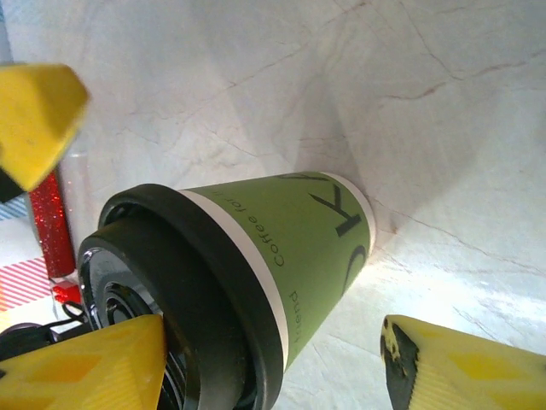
Query: Check whether the distance from the camera to the surface at (332,88) exceeds 80 mm.
(A) Yes (B) No
Result: (A) Yes
Query: Find the distance between the black lid seen at (171,299) and the camera.
(A) 84 mm (B) 50 mm (C) 30 mm
Result: (A) 84 mm
Query: Determine the distance from the green paper cup seen at (281,256) to the black lid seen at (171,299).
(A) 22 mm (B) 36 mm
Result: (B) 36 mm
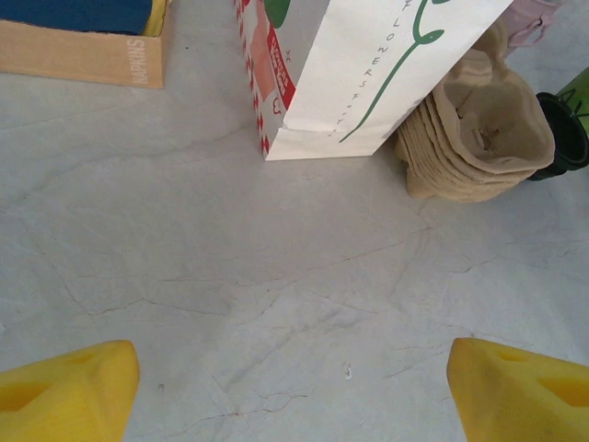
Query: Check whether the distance from the camera to the surface at (519,106) exceeds 140 mm.
(A) No (B) Yes
Result: (B) Yes
Query: Find the distance between the surface at (235,67) and the camera.
(A) 1582 mm (B) 3335 mm (C) 356 mm (D) 751 mm
Result: (C) 356 mm
Query: Determine the distance from the white paper bag seen at (368,74) to the surface at (210,75).
(A) 330 mm (B) 173 mm (C) 629 mm
Result: (B) 173 mm
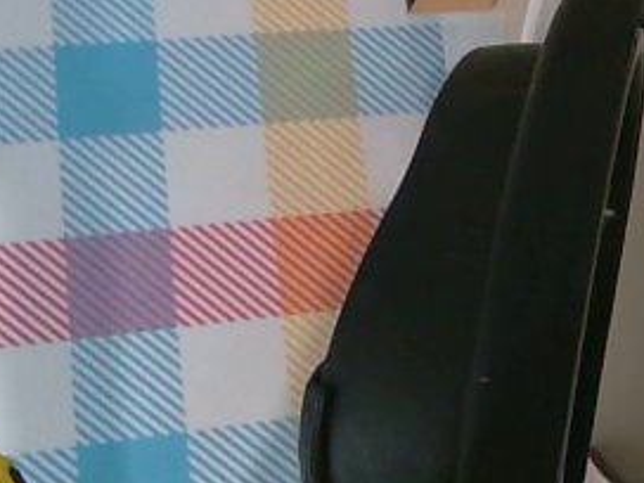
Query: Check whether the distance from the camera to the lid seen at (481,318) exceeds 50 mm.
(A) No (B) Yes
Result: (B) Yes
Query: Find the distance between the surface at (190,88) and the camera.
(A) 534 mm (B) 867 mm
Result: (B) 867 mm
Query: Determine the distance from the surface at (105,121) to the surface at (190,88).
(A) 50 mm (B) 79 mm
Result: (B) 79 mm
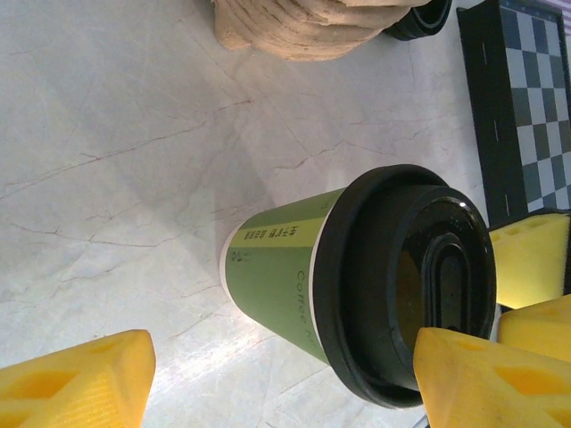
Query: Check whether the distance from the camera to the surface at (277,153) exceeds 500 mm.
(A) Yes (B) No
Result: (B) No
Query: Find the distance between the takeout coffee seen at (357,285) and the camera.
(A) 105 mm (B) 224 mm (C) 328 mm (D) 153 mm
Result: (A) 105 mm
Query: Determine the distance from the carrier seen at (312,27) to the takeout coffee seen at (357,285).
(A) 238 mm (B) 116 mm
Result: (B) 116 mm
